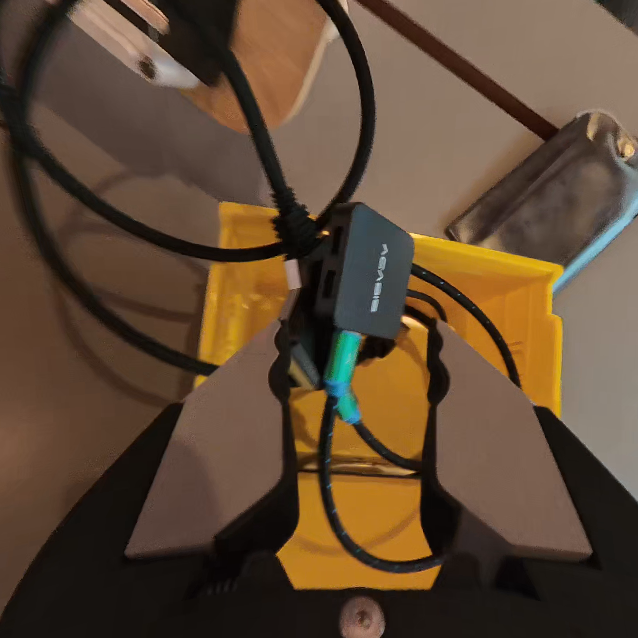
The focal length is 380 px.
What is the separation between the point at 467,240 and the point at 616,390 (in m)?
0.206

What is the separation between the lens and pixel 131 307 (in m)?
0.307

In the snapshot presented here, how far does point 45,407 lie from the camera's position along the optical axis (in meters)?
0.288

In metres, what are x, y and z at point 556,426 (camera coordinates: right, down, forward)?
(0.054, 0.025, 0.078)

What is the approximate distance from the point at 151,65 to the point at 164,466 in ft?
0.798

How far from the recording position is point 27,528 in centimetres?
27.1

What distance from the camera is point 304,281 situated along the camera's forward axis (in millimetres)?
191

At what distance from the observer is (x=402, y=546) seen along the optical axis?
0.941 ft

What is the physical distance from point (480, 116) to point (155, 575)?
428 millimetres

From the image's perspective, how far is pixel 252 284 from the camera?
11.76 inches

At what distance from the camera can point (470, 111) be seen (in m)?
0.370

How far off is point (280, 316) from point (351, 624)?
0.142 meters

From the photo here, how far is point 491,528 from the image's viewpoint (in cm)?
5.9

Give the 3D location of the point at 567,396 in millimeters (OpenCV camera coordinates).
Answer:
(234, 74, 326)

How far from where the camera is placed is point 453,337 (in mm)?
116

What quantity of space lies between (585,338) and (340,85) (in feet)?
1.060

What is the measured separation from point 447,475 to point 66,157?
1.180 feet

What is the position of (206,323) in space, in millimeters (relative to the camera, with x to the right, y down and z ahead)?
(-57, 4, 212)
